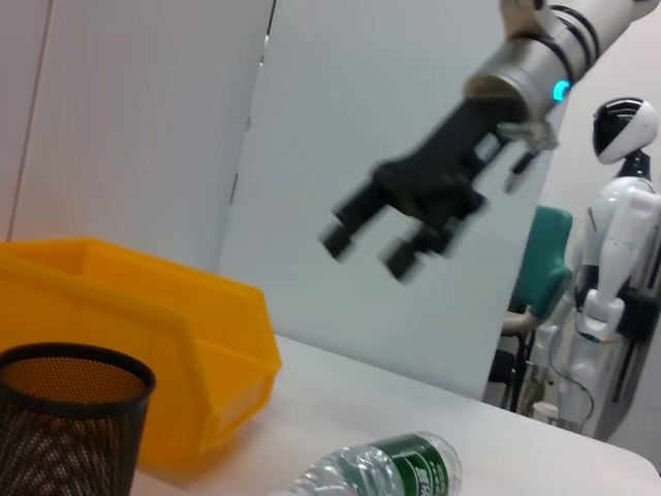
From the lens, pixel <55, 176> is about 0.540m away.
Pixel <220, 394> lies at a distance from pixel <383, 122> of about 0.444m.
Checking pixel <220, 394> against pixel <608, 228>, the farther from the camera turns out to be pixel <608, 228>.
The picture puts pixel <383, 122> at a depth of 0.835m.
The estimated depth of pixel <380, 326> from the camera is 0.857m.
Pixel <578, 95> is at a depth of 2.472m.
The z-distance from the camera to pixel <272, 305> is 0.898m.
